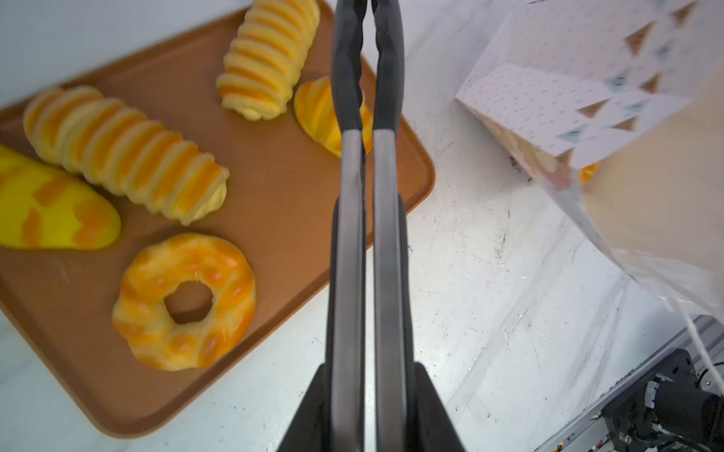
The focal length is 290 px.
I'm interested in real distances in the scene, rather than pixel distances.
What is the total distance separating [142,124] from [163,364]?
18.3 cm

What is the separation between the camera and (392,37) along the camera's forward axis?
94 millimetres

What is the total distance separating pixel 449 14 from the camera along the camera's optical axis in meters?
0.40

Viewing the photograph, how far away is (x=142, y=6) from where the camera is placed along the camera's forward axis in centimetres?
28.9

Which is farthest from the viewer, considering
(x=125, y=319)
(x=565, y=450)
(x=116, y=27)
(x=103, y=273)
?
(x=565, y=450)

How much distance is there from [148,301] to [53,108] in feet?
0.51

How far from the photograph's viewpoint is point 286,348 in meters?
0.29

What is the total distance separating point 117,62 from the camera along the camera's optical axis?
267 mm

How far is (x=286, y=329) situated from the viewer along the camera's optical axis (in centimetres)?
29.1

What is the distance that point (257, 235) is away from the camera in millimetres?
290

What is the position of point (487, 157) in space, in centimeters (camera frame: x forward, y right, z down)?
(38.8, 17.3, -8.8)

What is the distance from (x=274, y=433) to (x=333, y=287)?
26.8 centimetres

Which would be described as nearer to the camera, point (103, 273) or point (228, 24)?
point (103, 273)

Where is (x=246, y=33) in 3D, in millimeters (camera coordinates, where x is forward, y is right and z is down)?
(275, -110, -172)

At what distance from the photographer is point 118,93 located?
0.887 ft

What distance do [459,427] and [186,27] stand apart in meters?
0.50

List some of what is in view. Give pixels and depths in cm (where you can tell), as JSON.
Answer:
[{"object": "shorter ridged loaf", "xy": [269, 49], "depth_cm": 27.1}, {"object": "small croissant bun", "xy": [318, 112], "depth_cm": 28.5}, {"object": "long ridged loaf", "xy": [128, 155], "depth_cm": 23.3}, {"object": "ring doughnut", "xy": [184, 301]}]

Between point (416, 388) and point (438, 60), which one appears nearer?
point (416, 388)
